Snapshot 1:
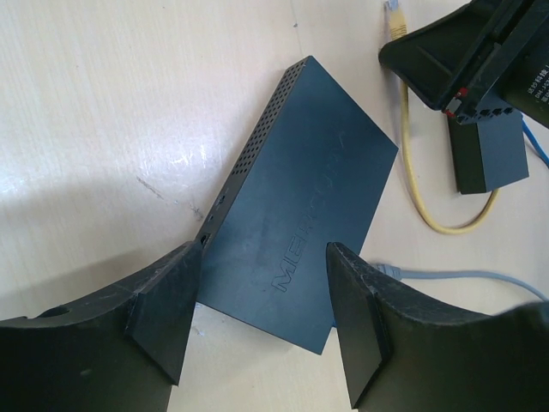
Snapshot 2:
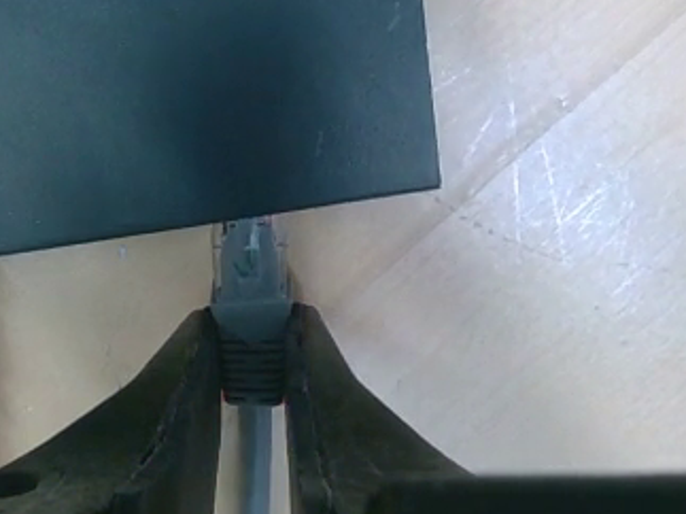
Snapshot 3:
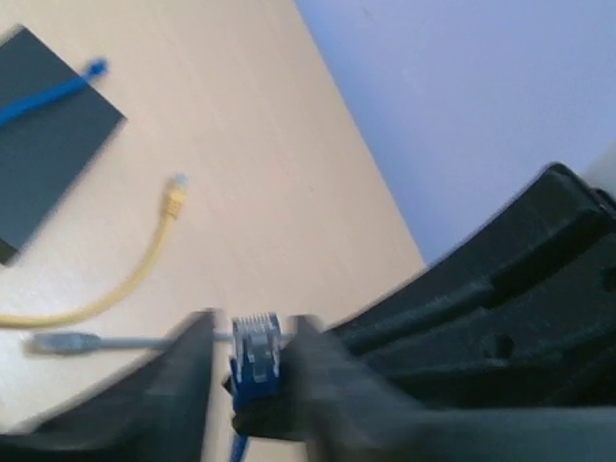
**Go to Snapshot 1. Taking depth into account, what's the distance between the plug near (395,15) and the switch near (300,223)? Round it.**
It's about 21 centimeters.

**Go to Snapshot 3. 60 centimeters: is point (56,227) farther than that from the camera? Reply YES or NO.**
NO

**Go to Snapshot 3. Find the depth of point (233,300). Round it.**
The camera is 47 centimeters from point (233,300).

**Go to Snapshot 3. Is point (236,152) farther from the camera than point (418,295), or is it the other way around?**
Point (236,152) is further.

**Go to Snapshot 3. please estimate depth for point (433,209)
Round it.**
80 centimeters.

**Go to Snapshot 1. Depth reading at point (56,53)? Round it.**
It's about 15 centimeters away.

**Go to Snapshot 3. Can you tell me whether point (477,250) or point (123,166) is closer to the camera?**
Closer: point (477,250)

